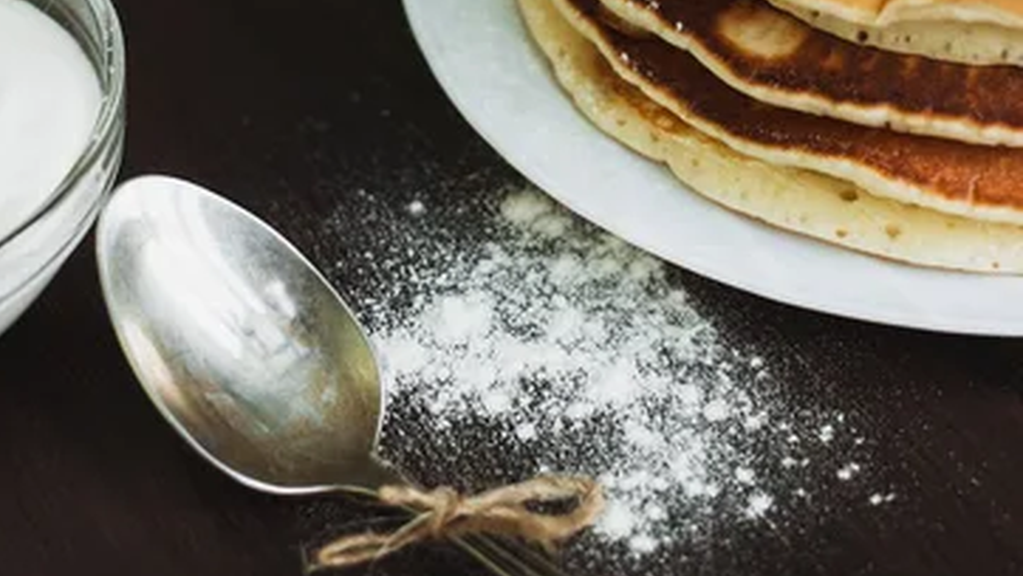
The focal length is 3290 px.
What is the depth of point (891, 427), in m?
0.537
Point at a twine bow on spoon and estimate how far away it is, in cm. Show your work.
Position in the image: (473, 515)
Opposite edges: (315, 554), (600, 498)
Size in the image = sqrt((600 - 315)^2 + (554 - 498)^2) = 290 px
True size ≈ 4.6 cm
Distance from the camera = focal length * true size / size in the image = 3290 * 4.6 / 290 = 52.2 cm
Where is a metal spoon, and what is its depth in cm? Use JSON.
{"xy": [326, 433], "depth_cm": 53.4}
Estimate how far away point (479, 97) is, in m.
0.583
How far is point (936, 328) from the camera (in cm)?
53.2
